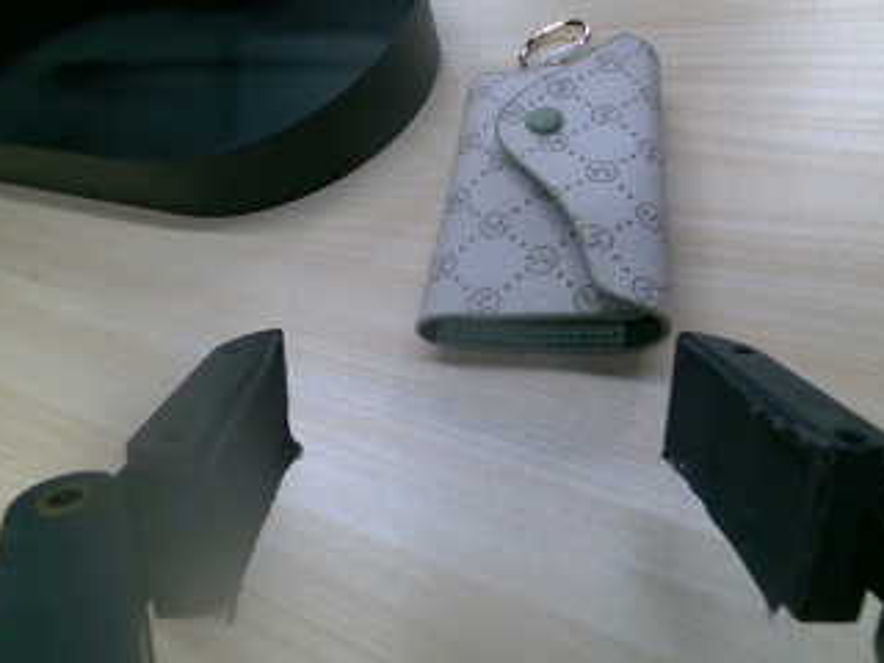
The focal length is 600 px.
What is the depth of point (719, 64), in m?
0.209
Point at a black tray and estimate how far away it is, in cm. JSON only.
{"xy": [186, 106], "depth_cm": 27.8}
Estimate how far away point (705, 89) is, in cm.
20.4
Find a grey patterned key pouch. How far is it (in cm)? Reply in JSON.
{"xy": [548, 269], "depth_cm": 15.4}
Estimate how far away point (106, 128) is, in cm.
28.7
